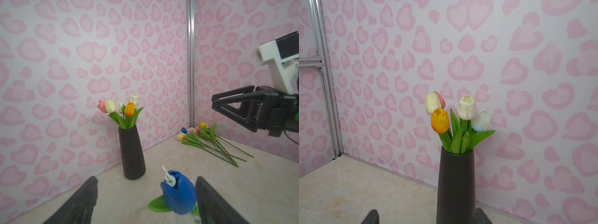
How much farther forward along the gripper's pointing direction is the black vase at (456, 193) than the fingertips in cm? 21.9cm
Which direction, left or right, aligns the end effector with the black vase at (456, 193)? Right
